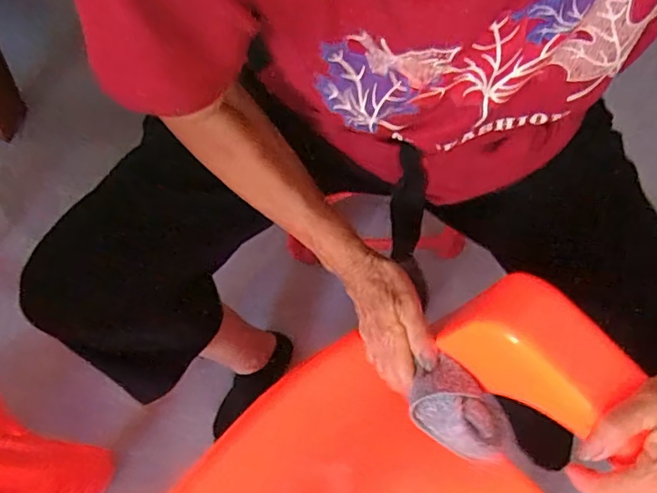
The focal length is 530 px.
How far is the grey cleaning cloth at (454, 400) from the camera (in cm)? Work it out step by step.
Edge pixels: (416, 368), (503, 454)
Physical span ≈ 9.8 cm
Span in pixels = √((503 − 416)² + (454 − 368)²) = 122 px
Depth = focal length × physical span / span in pixels = 530 × 9.8 / 122 = 42.6 cm
